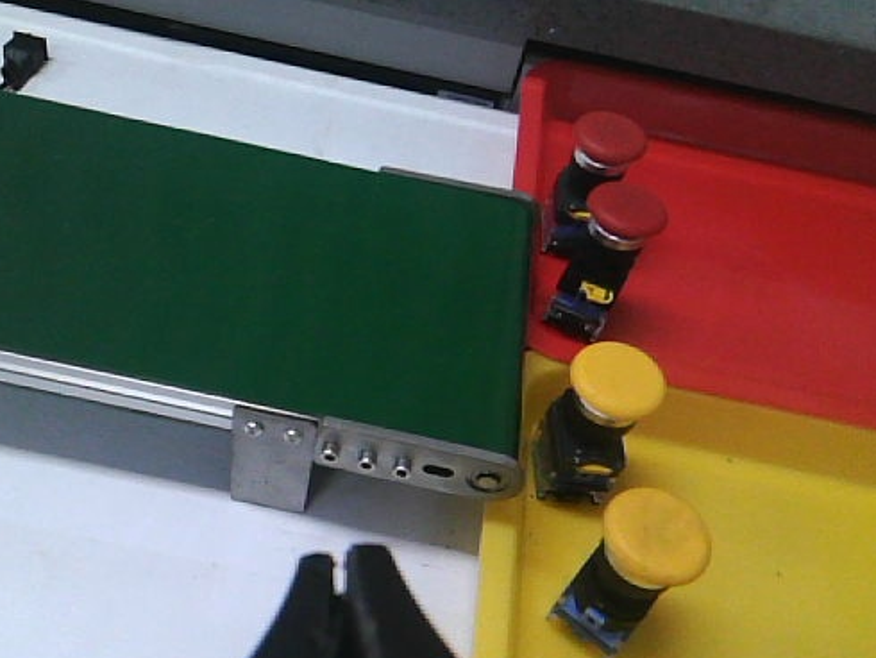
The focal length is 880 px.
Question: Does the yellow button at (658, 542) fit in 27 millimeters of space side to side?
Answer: No.

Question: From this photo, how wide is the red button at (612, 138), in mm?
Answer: 35 millimeters.

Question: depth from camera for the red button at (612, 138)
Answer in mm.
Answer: 446 millimeters.

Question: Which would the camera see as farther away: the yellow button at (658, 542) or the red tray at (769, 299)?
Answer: The red tray.

